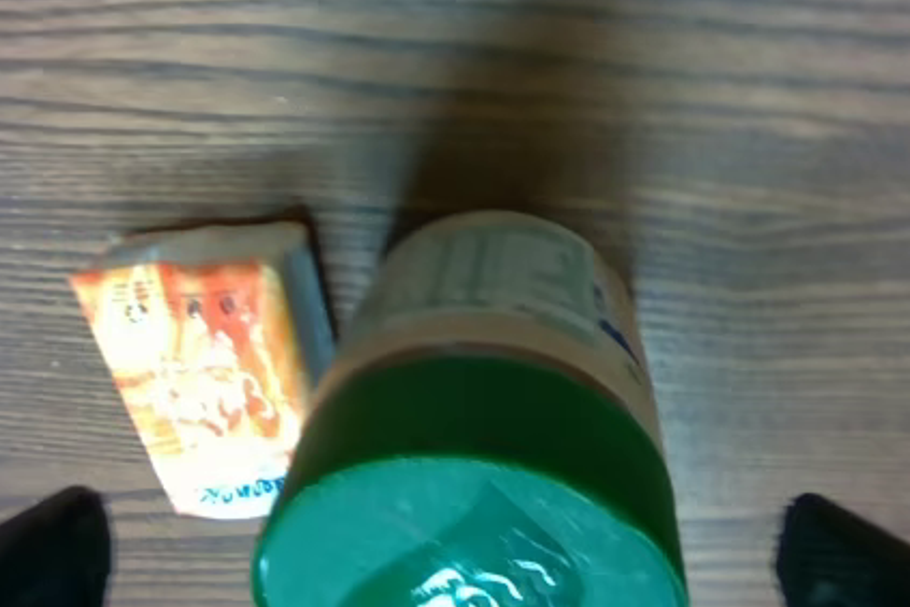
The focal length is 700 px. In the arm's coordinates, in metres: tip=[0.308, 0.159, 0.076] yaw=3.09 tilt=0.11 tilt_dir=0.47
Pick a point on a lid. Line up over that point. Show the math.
Lid: at (467, 541)
Going straight down, the gripper lands at: (448, 526)
Gap right in the image ~ 0.002 m
Gap up in the image ~ -0.002 m
Image right, in the arm's axes = (cos(yaw), sin(yaw)) = (cos(3.09), sin(3.09)) = (-0.999, 0.052)
Image up, in the arm's axes = (-sin(yaw), cos(yaw)) = (-0.052, -0.999)
Move = gap right * image right + gap up * image up = 0.002 * (-0.999, 0.052) + (-0.002) * (-0.052, -0.999) = (-0.002, 0.002) m
New position = tip + move = (0.308, 0.159) + (-0.002, 0.002) = (0.306, 0.161) m
Length of the move = sqrt((-0.002)**2 + 0.002**2) = 0.003 m
Lined up before moving (within 0.02 m)? 0.003 < 0.02, so yes
